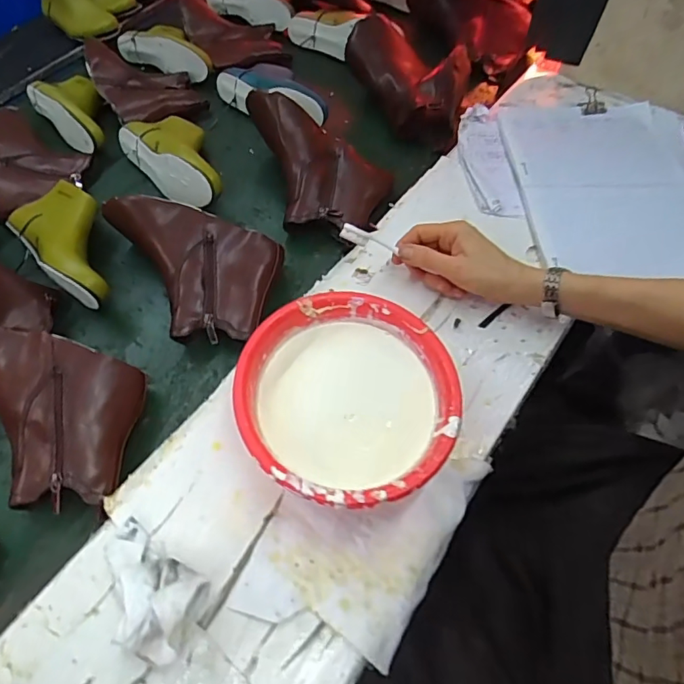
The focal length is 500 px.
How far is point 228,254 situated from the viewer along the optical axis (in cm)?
58.8

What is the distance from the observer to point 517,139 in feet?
2.259

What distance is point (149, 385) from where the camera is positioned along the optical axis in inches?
22.28

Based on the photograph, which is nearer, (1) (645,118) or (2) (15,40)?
(1) (645,118)

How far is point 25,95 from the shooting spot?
775 mm

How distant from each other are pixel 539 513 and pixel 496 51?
714 millimetres

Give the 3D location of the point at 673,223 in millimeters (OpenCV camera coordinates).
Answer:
(391, -148, 645)

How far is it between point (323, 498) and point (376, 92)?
0.633m

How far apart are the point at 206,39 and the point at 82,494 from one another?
2.732 ft

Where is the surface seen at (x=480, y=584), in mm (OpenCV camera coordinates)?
(120, 216, 519)

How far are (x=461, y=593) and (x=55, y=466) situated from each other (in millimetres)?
398

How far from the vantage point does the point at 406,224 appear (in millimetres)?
635

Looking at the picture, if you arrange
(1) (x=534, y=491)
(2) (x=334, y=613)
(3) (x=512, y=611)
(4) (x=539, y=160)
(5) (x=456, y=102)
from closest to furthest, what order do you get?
(2) (x=334, y=613) → (3) (x=512, y=611) → (1) (x=534, y=491) → (4) (x=539, y=160) → (5) (x=456, y=102)

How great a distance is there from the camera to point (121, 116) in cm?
76.8

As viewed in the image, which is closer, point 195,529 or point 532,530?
point 195,529

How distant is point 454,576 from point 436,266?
0.985ft

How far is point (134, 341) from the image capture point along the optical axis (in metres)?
0.586

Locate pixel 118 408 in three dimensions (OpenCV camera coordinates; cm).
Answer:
(-22.7, 6.5, 49.3)

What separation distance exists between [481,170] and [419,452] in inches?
16.18

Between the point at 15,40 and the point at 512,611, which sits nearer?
the point at 512,611

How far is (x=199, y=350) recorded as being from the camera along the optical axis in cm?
58.0

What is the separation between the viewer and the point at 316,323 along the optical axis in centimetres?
50.6

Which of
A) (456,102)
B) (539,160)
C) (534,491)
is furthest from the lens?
(456,102)
